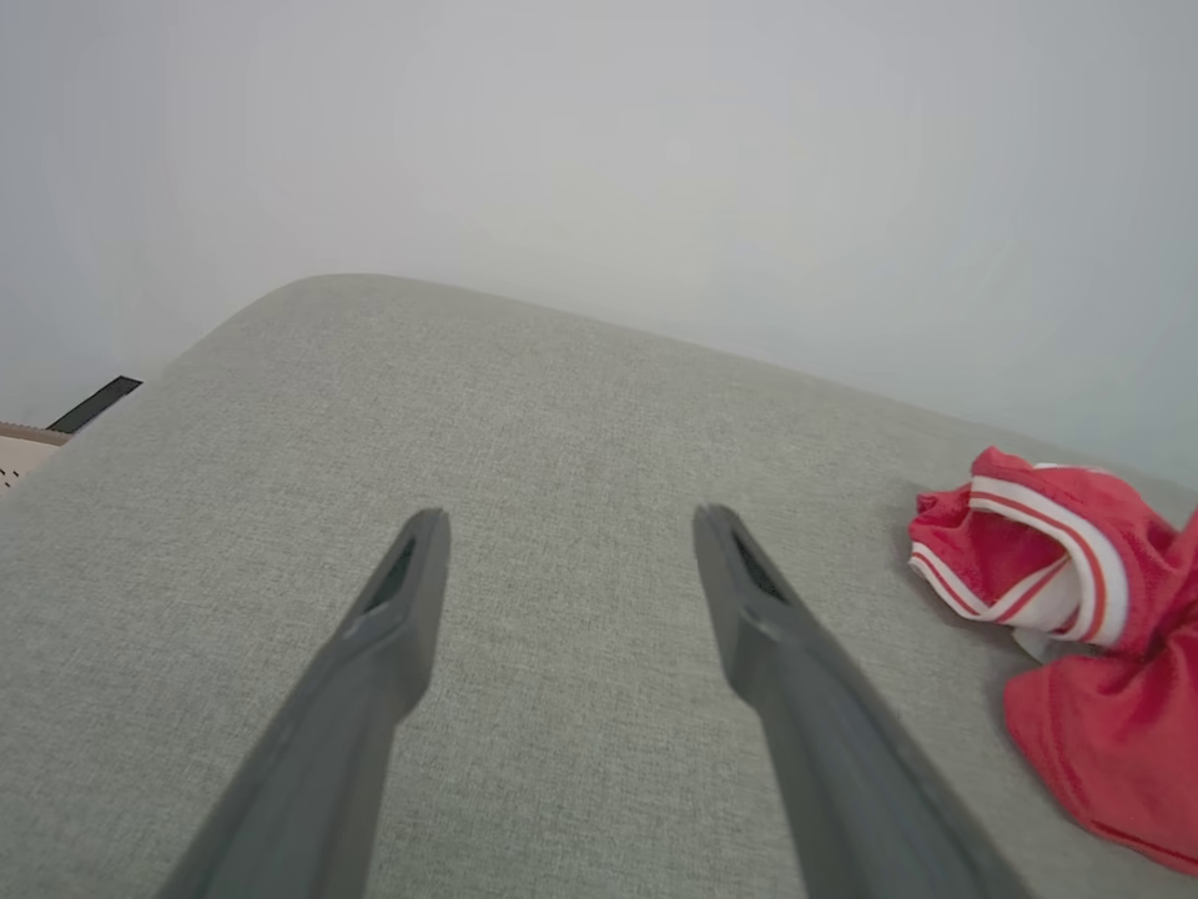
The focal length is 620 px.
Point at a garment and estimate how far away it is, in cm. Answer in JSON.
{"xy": [1196, 734], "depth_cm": 20.1}
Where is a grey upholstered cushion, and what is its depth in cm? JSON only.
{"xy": [31, 713], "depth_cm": 19.6}
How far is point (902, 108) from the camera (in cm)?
48.5
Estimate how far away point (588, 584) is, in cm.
26.1
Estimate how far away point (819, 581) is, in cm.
28.3
